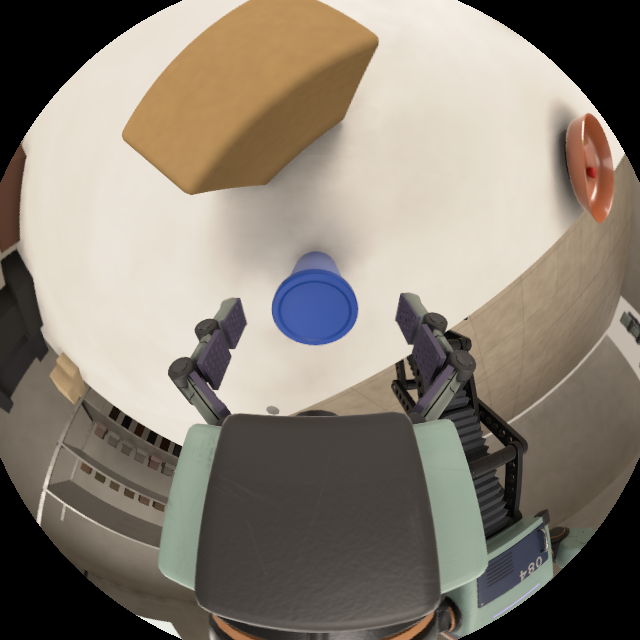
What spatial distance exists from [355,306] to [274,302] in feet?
0.191

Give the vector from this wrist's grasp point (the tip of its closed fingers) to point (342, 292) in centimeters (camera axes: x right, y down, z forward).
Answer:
(1.5, -1.1, 0.3)

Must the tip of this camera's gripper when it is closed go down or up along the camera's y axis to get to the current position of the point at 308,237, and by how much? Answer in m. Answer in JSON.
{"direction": "up", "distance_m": 0.073}

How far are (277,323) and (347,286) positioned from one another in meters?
0.060

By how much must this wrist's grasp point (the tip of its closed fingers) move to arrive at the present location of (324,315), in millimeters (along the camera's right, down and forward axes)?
(3, 5, 16)

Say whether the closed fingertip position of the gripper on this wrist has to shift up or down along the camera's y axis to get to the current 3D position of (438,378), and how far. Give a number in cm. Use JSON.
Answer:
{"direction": "down", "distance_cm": 3.3}

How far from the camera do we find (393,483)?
0.020 m

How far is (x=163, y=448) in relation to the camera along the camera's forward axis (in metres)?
1.636

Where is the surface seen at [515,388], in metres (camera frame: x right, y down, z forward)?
(2.940, 1.030, 2.056)

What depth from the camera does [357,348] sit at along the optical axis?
11.29 inches

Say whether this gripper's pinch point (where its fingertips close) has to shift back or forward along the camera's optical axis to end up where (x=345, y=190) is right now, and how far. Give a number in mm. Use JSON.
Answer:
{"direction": "forward", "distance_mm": 27}

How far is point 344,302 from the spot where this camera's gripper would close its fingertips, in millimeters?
20

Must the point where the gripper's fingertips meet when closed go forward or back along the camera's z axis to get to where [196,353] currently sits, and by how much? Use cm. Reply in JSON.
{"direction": "back", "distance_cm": 4.8}

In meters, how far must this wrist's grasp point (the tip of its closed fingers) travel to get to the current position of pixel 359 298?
0.110

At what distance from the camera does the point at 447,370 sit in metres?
0.078

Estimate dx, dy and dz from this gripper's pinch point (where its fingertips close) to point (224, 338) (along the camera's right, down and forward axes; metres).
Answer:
(-0.059, 0.020, -0.020)

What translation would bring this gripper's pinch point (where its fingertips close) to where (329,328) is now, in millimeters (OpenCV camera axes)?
(7, 15, 24)

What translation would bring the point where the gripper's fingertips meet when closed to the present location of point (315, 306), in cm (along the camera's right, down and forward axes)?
(-0.3, -0.1, 1.1)

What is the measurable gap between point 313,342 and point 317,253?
0.281 ft

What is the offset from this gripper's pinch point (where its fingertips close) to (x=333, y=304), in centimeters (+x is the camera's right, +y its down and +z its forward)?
(0.9, -0.3, 1.1)
